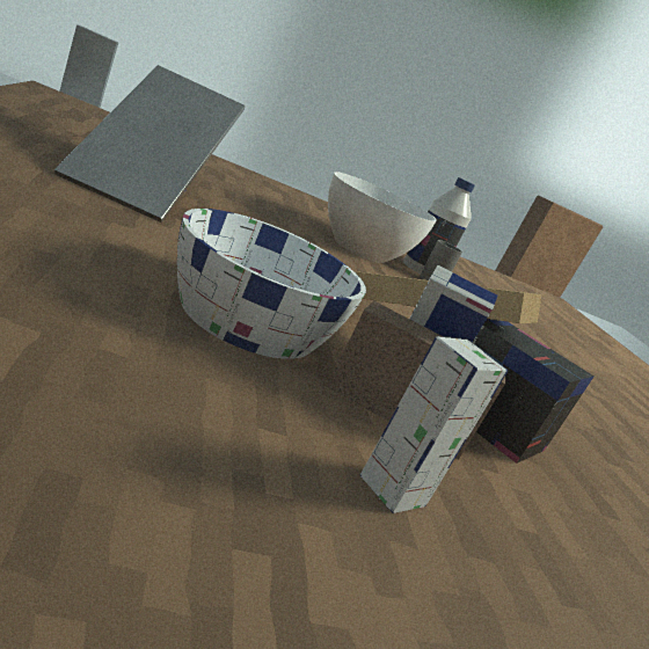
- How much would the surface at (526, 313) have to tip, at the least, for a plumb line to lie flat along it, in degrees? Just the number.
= 23
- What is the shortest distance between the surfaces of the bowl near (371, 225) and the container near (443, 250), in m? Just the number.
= 0.020
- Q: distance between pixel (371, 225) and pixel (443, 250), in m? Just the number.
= 0.132
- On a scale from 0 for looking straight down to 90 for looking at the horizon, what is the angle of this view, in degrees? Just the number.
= 70
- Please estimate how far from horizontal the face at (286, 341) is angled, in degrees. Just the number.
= 68
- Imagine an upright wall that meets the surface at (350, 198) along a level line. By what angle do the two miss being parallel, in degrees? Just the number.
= 8
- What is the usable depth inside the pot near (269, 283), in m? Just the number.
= 0.062
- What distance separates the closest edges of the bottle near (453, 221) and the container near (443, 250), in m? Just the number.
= 0.009
